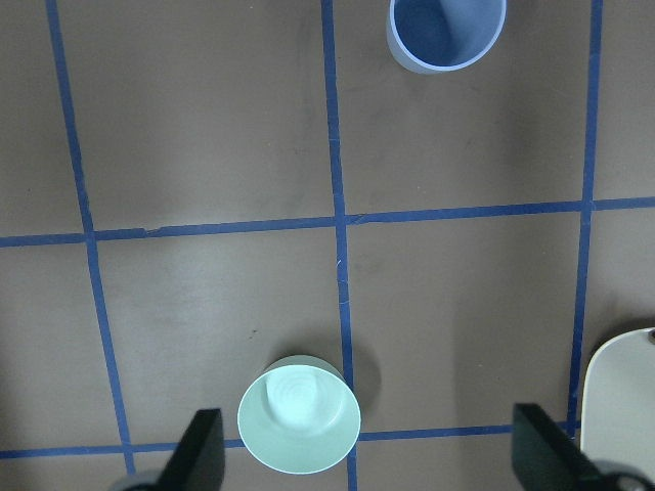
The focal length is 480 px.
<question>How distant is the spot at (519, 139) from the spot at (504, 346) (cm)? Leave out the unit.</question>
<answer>20.8</answer>
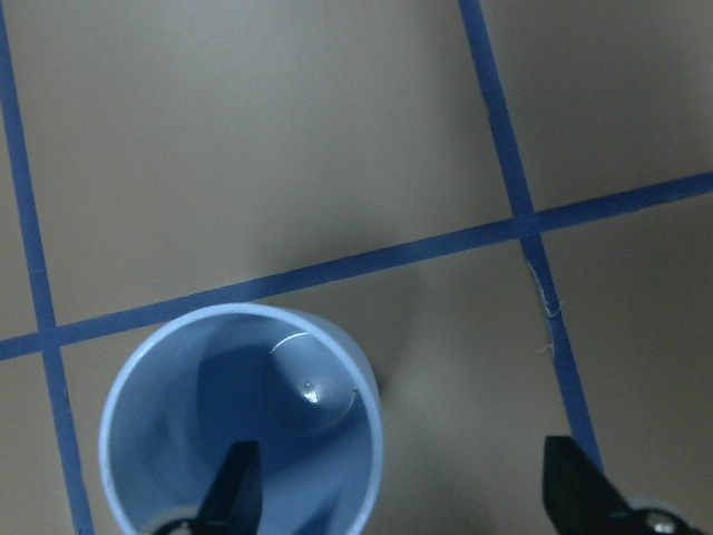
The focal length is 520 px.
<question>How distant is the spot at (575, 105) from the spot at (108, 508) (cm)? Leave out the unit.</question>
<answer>29.5</answer>
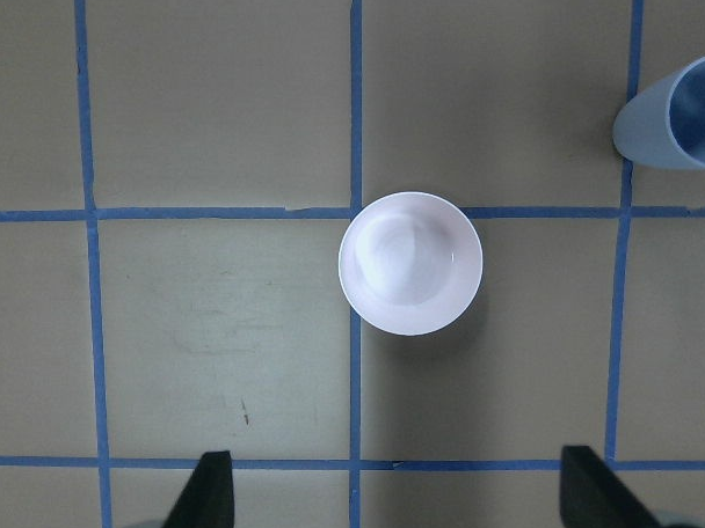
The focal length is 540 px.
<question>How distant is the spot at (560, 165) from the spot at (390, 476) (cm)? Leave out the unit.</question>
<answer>32.7</answer>
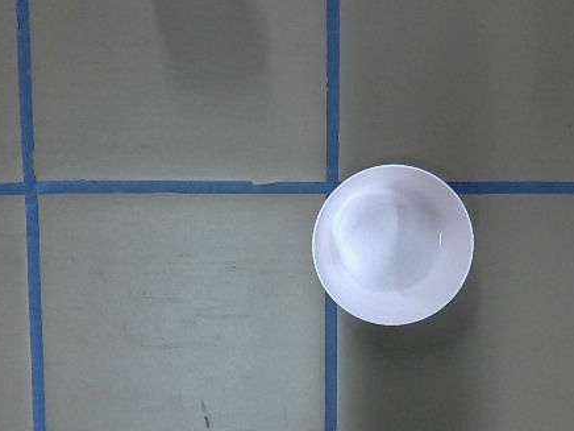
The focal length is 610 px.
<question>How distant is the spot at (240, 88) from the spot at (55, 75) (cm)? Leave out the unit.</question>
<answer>14.4</answer>
